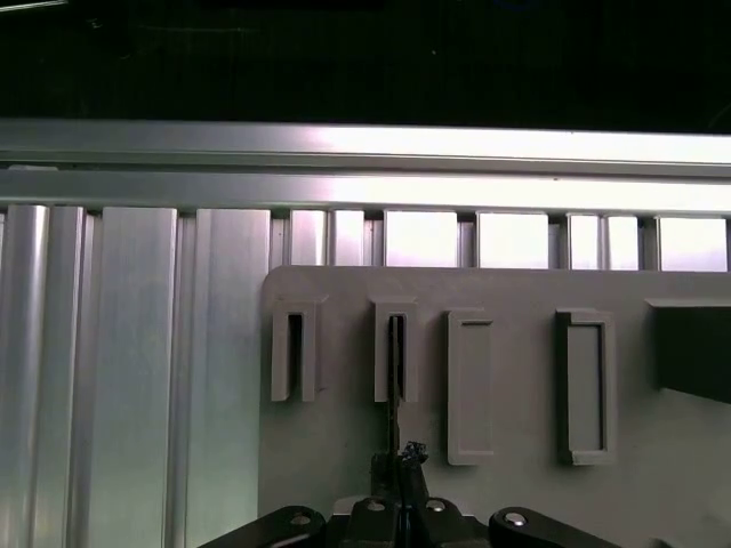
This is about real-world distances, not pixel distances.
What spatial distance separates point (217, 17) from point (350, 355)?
1.067m

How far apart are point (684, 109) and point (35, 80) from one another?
1463 mm

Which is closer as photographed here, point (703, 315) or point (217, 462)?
point (703, 315)

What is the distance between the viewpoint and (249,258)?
189 mm

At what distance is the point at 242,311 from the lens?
0.187 metres

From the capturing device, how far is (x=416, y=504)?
11.5 centimetres

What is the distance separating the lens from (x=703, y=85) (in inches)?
41.01

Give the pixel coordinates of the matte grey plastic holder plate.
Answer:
[525, 388]

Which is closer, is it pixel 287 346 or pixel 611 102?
pixel 287 346

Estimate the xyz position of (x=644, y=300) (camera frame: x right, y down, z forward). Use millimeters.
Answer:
(117, 9, 187)

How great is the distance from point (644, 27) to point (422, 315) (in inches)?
48.02

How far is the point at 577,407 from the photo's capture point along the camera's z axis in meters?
0.174

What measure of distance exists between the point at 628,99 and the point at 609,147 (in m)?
1.034

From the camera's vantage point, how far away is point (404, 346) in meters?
0.169

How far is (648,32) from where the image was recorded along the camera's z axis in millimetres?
1039

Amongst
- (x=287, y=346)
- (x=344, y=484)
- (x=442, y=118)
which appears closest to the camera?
(x=287, y=346)

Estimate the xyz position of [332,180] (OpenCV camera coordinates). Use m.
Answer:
(-0.013, -0.042, 0.192)

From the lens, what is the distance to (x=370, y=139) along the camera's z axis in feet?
0.630
